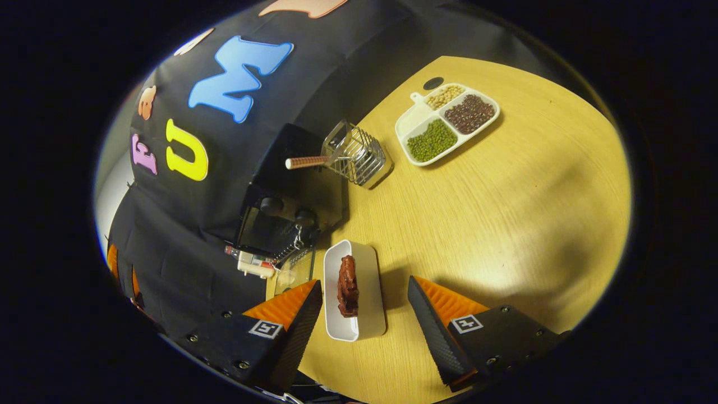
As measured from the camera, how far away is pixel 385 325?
17.0 centimetres

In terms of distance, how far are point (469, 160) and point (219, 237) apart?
131.2 centimetres

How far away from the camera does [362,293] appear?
181mm

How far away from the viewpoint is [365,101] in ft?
1.414

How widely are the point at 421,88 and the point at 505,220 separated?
342 mm

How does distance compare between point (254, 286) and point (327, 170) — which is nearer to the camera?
point (327, 170)

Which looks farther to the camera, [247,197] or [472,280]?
[247,197]

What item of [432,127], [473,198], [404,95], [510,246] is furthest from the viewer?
[404,95]

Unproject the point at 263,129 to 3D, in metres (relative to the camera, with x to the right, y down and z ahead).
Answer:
(-0.319, -0.285, 0.481)

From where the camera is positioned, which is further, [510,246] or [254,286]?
[254,286]

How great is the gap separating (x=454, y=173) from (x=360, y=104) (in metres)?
0.395

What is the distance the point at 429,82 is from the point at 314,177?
0.337 m

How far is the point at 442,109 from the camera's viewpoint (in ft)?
0.687

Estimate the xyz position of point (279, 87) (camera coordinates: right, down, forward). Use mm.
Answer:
(-236, -391, 378)

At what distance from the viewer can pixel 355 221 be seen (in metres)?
0.312

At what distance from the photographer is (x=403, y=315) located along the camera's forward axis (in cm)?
16.4

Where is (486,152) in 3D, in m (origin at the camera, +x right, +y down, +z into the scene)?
(0.139, -0.066, 0.156)

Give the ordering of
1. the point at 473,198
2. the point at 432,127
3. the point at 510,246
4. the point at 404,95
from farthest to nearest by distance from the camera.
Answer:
the point at 404,95
the point at 432,127
the point at 473,198
the point at 510,246

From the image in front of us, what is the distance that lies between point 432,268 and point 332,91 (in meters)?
0.519

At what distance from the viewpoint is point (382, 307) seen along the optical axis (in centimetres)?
18.7

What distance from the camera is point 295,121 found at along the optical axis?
47.2 centimetres

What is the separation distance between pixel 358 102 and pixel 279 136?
0.842ft

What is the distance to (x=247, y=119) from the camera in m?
0.444
